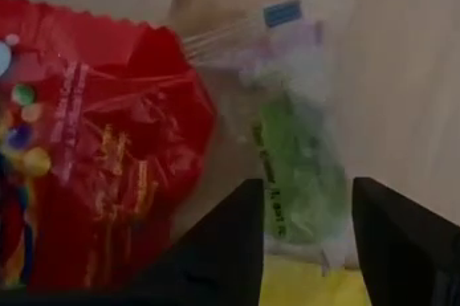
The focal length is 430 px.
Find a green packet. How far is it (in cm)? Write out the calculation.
Pixel: (305, 174)
Edge pixels: (291, 93), (310, 243)
Apparent size = sqrt((310 - 291)**2 + (243 - 93)**2) = 151 px
Real size ~ 4.1 cm
Depth = focal length * real size / apparent size = 430 * 4.1 / 151 = 11.7 cm
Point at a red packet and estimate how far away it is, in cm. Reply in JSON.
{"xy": [37, 102], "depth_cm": 8.2}
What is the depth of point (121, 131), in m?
0.088
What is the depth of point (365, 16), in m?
0.119
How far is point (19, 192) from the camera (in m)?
0.079
